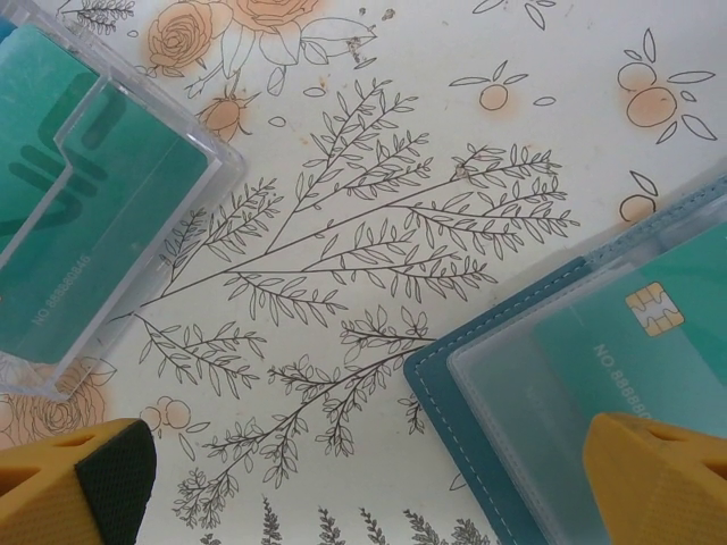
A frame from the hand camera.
**Which way and how far, horizontally and vertically, to line the fingers up with the box at 91,192?**
left 8.1 centimetres; up 3.7 centimetres

**How should I move, left or right, to get my gripper in line with the chipped credit card at 669,330?**
right

**How far left or right of the fingertips is the card holder at 489,386?**
right 3.3 centimetres

**In the wrist cam, what up/down offset separates the end effector's pointing axis from the chipped credit card at 669,330?**
up 1.2 centimetres

**The chipped credit card at 669,330 — how far ahead of the fingertips along the approach axis?**
about 2.3 centimetres

